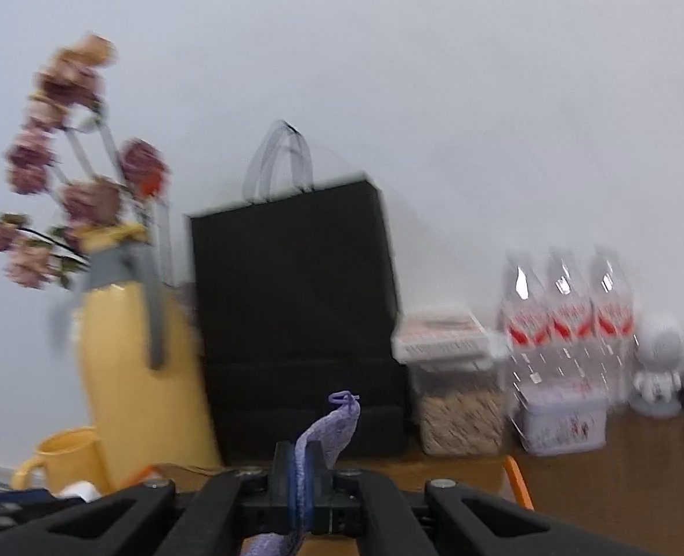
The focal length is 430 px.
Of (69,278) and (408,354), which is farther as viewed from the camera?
(69,278)

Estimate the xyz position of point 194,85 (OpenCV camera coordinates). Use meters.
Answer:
(-0.228, -0.324, 0.629)

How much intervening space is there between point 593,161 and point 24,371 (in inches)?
45.60

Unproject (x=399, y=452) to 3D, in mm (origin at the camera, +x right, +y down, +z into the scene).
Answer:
(70, 201, 473)

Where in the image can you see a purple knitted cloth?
[330,435]

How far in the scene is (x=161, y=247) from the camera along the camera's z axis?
25.81 inches

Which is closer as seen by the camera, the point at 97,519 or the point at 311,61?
the point at 97,519

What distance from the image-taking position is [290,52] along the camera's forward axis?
1.945 feet

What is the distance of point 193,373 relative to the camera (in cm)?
45.4

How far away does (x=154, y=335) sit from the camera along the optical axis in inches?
15.11

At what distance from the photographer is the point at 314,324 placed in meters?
0.499

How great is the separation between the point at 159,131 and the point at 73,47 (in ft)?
1.017

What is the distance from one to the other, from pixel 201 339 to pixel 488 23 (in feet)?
1.999

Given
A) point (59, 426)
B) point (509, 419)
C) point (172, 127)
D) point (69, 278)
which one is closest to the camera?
point (509, 419)

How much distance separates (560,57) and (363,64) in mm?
290

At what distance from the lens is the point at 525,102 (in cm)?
52.9

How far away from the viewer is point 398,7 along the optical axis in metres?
0.554

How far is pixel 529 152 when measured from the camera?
0.534 metres
